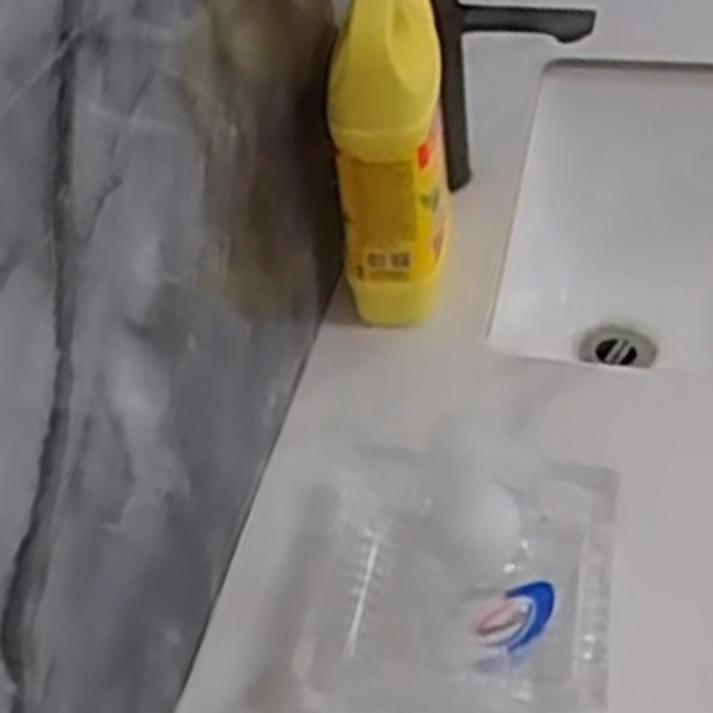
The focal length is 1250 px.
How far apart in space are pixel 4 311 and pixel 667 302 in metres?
0.693

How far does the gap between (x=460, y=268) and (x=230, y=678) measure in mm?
438

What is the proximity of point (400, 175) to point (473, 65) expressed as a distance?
0.422 m

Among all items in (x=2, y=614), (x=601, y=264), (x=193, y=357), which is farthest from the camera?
(x=601, y=264)

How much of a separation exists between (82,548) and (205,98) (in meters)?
0.219

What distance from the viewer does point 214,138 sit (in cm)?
61.2

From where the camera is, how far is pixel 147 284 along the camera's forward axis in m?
0.550

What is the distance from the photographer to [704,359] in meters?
1.026

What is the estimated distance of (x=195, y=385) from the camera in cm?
61.9

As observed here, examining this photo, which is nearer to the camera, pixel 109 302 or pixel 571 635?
pixel 109 302

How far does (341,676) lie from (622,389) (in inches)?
11.76

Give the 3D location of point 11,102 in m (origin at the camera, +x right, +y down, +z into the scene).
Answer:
(-0.117, -0.086, 0.417)

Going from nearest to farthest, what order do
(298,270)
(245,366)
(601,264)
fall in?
(245,366) < (298,270) < (601,264)

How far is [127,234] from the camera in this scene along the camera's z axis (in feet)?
1.717

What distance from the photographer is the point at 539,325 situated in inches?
40.19

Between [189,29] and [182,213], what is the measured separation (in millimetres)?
85

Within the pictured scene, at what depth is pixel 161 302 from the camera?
56.6 centimetres

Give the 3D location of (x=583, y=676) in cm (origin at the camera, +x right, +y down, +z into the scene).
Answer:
(10.6, 14.9, 60.2)

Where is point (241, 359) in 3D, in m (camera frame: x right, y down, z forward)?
(-0.064, 0.001, 0.691)

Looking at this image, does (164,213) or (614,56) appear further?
(614,56)

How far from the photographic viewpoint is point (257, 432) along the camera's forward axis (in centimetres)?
72.4

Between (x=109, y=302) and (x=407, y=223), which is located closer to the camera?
(x=109, y=302)

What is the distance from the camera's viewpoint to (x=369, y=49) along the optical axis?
2.272 feet
